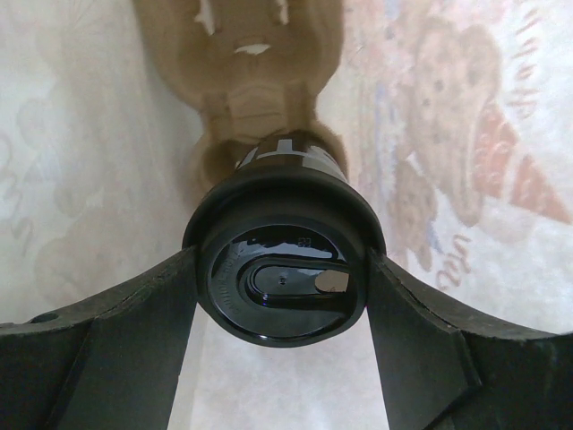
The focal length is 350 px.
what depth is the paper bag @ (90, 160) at About 219 millimetres.
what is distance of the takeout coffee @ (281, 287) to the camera About 146 millimetres.
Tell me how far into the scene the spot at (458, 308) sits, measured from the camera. About 85 millimetres.
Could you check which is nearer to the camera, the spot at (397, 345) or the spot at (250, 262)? The spot at (397, 345).
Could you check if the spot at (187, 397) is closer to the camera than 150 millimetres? No.
